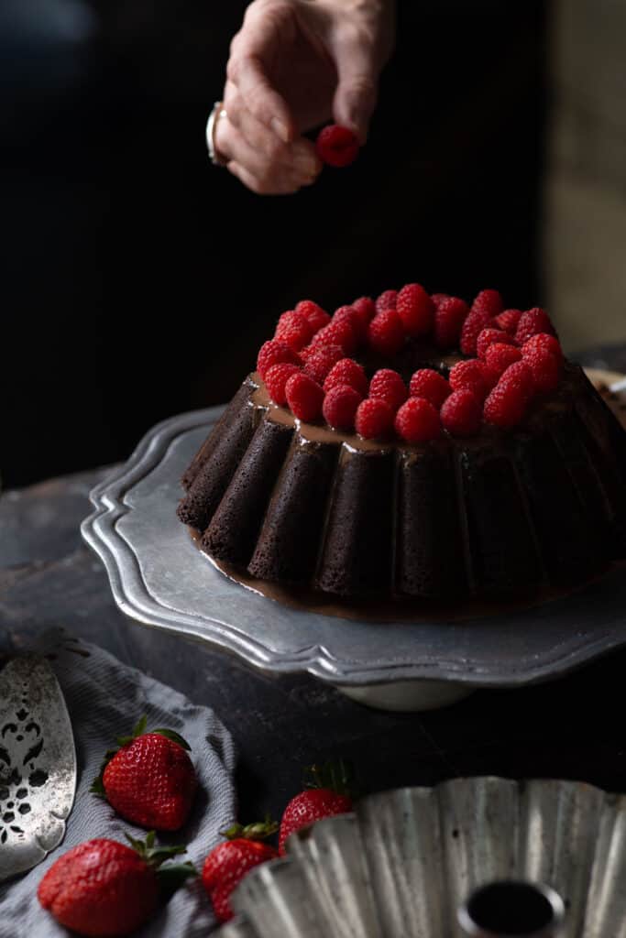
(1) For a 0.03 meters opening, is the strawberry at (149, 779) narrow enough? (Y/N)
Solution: N
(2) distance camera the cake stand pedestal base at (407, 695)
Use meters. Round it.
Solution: 0.87 meters
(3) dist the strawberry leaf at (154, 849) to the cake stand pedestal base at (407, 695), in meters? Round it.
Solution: 0.15 meters
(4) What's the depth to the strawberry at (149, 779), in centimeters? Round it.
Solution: 81 centimeters
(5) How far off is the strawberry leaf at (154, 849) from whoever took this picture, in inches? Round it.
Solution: 31 inches
